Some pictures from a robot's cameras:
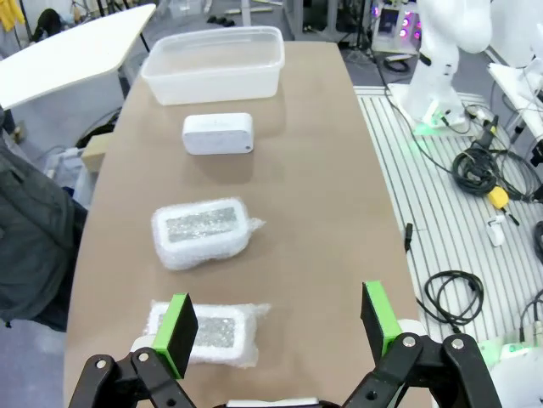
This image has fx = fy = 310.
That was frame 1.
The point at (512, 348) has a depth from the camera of 473mm.
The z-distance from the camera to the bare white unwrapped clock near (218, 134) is 561mm.
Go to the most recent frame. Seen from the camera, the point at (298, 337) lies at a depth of 431mm.
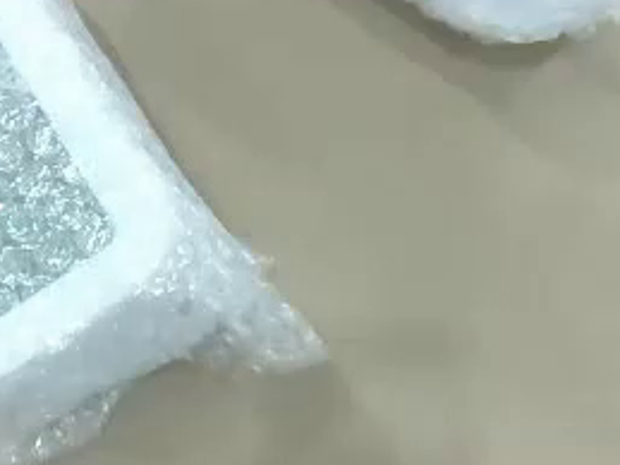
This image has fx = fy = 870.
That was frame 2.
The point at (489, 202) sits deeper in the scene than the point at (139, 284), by 61mm.
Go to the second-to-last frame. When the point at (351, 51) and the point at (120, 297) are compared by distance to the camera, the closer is the point at (120, 297).
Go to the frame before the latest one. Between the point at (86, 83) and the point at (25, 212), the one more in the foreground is the point at (25, 212).
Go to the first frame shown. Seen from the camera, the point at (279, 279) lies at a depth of 480mm.
